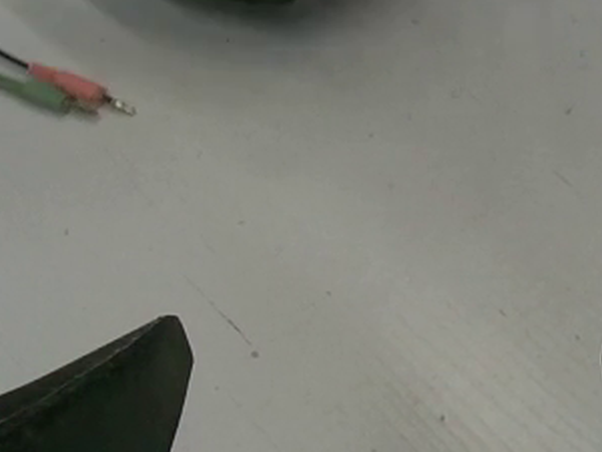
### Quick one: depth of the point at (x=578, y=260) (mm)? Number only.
288

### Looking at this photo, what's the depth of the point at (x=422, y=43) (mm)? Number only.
332

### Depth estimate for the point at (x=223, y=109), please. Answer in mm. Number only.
332

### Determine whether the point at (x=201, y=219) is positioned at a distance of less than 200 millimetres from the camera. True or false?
false

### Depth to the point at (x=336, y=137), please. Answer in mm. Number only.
321

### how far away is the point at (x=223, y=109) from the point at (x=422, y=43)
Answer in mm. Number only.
87

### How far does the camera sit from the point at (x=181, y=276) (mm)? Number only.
308

